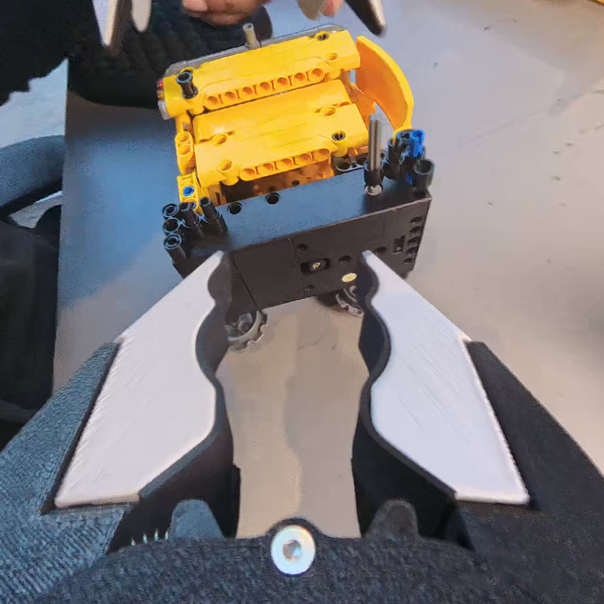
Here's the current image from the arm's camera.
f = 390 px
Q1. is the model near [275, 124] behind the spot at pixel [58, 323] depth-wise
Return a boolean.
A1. False

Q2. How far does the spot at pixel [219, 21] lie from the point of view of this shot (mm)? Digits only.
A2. 260

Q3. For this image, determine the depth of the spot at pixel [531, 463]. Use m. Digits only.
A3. 0.067

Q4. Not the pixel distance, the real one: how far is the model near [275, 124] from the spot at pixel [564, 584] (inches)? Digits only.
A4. 6.2

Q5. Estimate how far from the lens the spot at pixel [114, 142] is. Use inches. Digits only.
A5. 13.2

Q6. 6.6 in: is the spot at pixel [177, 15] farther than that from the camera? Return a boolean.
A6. True

